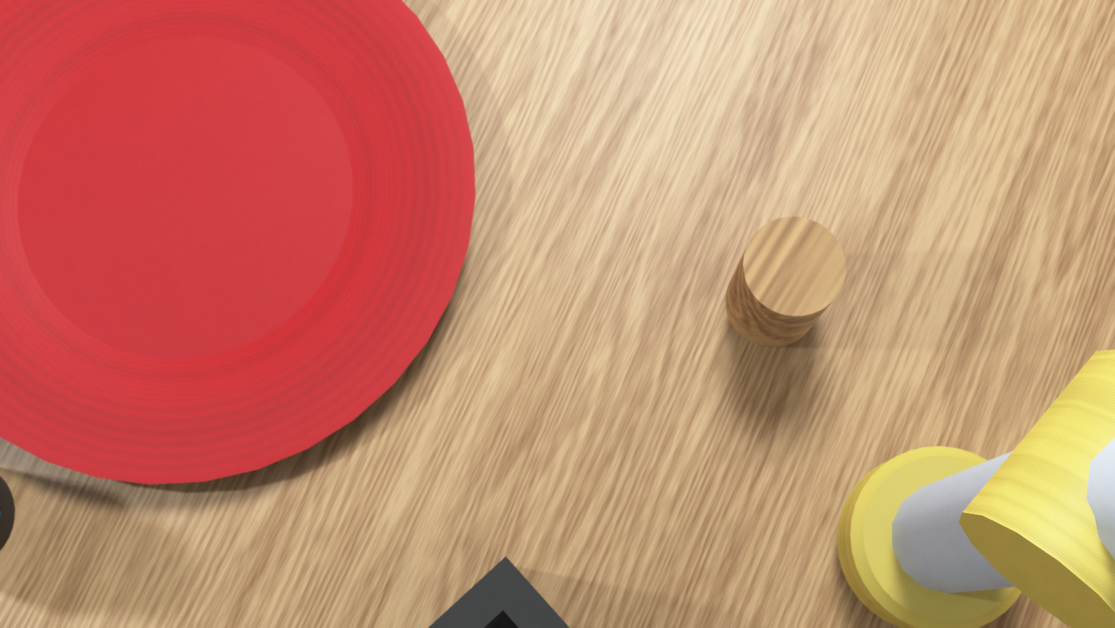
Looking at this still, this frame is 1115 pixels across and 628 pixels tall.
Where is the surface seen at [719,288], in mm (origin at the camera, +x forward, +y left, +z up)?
(586, -66, 10)

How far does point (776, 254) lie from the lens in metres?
0.528

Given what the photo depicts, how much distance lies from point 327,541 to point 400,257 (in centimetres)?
11.6

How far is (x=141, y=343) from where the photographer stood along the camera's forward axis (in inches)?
22.76

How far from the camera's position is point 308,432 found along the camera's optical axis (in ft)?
1.838

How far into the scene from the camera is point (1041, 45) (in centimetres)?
60.8

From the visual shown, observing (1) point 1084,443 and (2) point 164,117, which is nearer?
(1) point 1084,443

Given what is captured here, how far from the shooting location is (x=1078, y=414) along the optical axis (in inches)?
14.22

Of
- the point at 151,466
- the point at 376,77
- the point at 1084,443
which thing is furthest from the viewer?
the point at 376,77

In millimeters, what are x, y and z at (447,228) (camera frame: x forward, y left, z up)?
(578, 44, 34)

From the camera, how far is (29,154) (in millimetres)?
595

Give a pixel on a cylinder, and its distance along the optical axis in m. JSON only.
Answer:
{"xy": [784, 281], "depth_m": 0.526}

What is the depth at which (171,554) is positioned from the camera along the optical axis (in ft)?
1.852

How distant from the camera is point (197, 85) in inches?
23.68

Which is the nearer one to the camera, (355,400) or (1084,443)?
(1084,443)

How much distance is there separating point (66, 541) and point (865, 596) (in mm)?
310

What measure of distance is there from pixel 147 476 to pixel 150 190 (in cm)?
11.9

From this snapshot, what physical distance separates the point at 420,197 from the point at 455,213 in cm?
1.6
